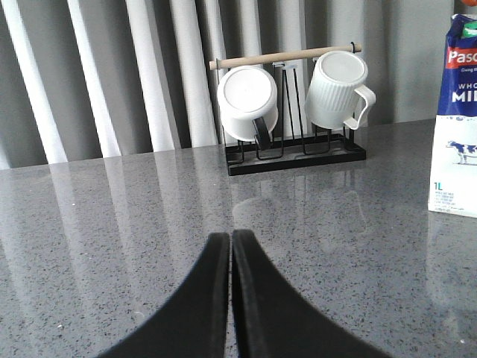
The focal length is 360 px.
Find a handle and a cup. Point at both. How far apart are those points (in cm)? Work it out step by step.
Handle: at (363, 91), depth ~ 53.0 cm
Cup: at (340, 74), depth ~ 54.0 cm
Difference in the image plane ~ 4.1 cm
Depth difference = 54.0 - 53.0 = 1.0 cm
Total distance = sqrt(difference in the image plane**2 + depth difference**2) = sqrt(4.1**2 + 1.0**2) = 4.2 cm
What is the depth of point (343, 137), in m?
0.649
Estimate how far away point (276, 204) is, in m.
0.469
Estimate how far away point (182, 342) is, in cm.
6.3
